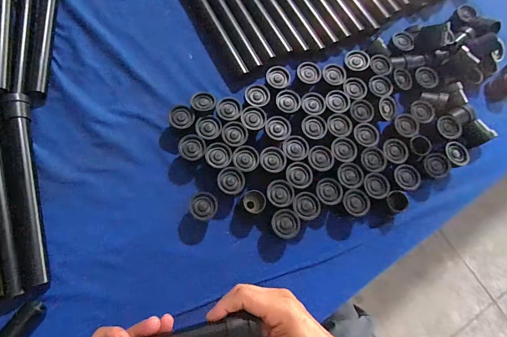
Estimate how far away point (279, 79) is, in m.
0.443
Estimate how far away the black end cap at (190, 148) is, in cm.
41.6
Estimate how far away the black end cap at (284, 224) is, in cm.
39.5
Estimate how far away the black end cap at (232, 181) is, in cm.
40.6
